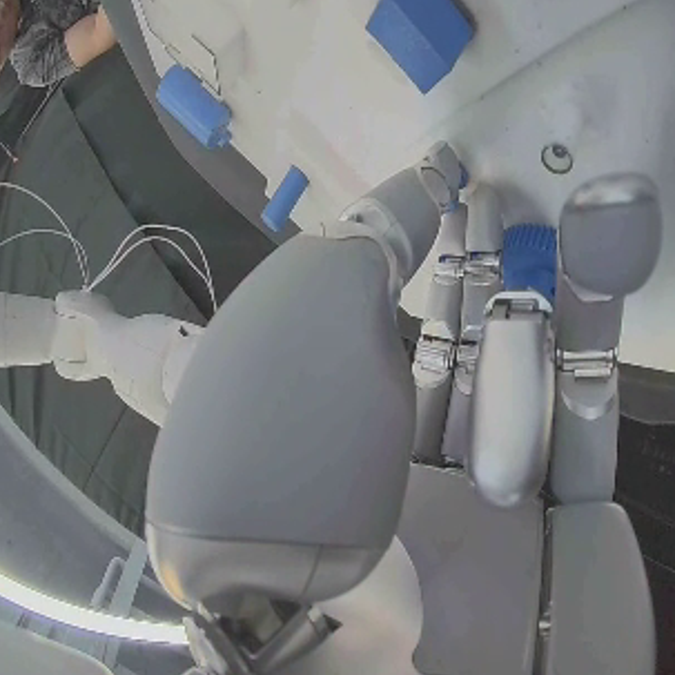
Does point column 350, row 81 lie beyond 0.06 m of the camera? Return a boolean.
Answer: True
